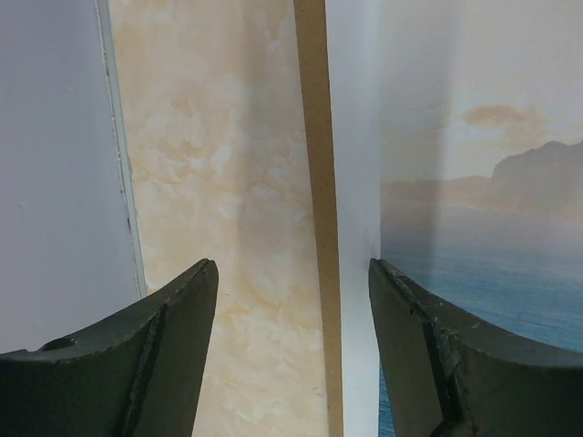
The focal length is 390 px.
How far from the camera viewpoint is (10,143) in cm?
20.0

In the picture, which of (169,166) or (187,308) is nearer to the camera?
(187,308)

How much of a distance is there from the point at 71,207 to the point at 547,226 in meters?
0.24

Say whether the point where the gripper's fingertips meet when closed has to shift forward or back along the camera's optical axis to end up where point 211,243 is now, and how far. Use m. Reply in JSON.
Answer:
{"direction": "forward", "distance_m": 0.038}

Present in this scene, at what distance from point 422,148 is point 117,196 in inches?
8.40

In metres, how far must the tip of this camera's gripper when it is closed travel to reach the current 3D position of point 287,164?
0.04

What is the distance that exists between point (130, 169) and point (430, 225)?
14.4cm

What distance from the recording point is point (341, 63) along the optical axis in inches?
5.27

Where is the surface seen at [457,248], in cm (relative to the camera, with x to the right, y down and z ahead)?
(5.8, 1.1, 13.7)

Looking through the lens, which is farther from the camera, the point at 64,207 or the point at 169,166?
the point at 64,207

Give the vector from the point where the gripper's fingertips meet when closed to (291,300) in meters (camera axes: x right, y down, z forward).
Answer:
(-0.001, 0.018, 0.028)

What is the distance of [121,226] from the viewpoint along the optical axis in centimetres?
27.8

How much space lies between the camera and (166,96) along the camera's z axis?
0.17 metres

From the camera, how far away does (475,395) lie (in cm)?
6.5

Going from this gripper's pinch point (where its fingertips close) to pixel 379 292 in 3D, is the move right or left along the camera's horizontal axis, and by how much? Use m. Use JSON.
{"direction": "right", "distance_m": 0.029}

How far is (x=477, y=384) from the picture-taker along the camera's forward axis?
6.4cm

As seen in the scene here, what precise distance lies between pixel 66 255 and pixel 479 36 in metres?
0.24

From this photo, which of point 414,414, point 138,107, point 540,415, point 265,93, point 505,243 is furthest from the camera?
point 138,107

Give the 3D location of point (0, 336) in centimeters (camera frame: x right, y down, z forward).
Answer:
(-15.8, 6.4, 21.1)

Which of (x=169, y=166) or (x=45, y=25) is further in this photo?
(x=45, y=25)

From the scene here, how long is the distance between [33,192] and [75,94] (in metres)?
0.06

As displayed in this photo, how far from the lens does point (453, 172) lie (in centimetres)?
13.0

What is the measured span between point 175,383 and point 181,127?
0.11 m

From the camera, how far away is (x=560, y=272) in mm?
125

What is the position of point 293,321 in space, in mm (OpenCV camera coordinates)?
(1, 47, 180)

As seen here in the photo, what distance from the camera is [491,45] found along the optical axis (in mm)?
115

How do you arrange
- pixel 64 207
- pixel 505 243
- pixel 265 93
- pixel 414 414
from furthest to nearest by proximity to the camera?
1. pixel 64 207
2. pixel 265 93
3. pixel 505 243
4. pixel 414 414
